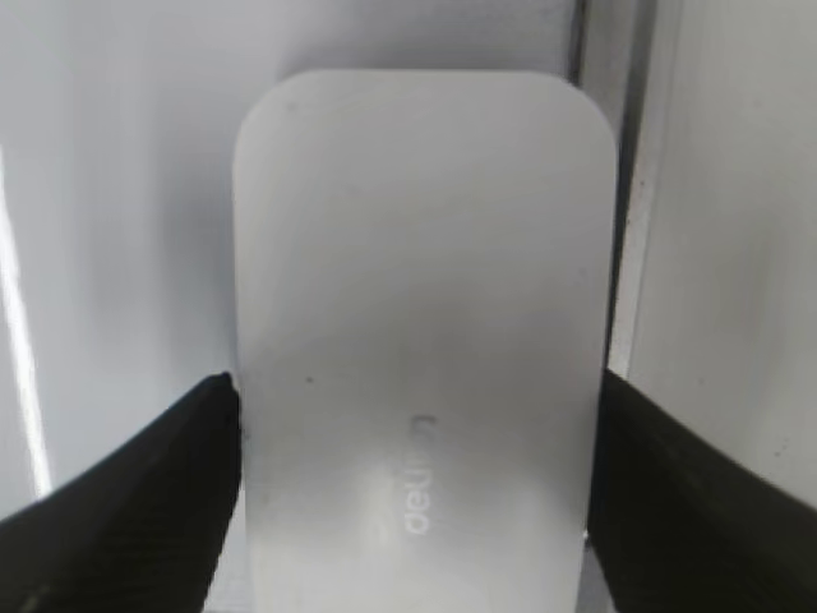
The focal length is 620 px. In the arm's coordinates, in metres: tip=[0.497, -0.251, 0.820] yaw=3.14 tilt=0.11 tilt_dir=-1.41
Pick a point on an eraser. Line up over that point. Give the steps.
Eraser: at (415, 346)
Going straight down, the gripper lands at: (405, 414)
Gap right in the image ≈ 0.001 m
Gap up in the image ≈ 0.019 m
Image right, in the arm's axes = (cos(yaw), sin(yaw)) = (cos(3.14), sin(3.14)) = (-1.000, 0.002)
Image up, in the arm's axes = (-sin(yaw), cos(yaw)) = (-0.002, -1.000)
Move = gap right * image right + gap up * image up = 0.001 * (-1.000, 0.002) + 0.019 * (-0.002, -1.000) = (-0.001, -0.019) m
Target = tip + move = (0.497, -0.251) + (-0.001, -0.019) = (0.496, -0.270) m
Length of the move = sqrt((-0.001)^2 + (-0.019)^2) = 0.019 m
Lined up to begin with (within 0.02 m)? 0.019 < 0.02, so yes
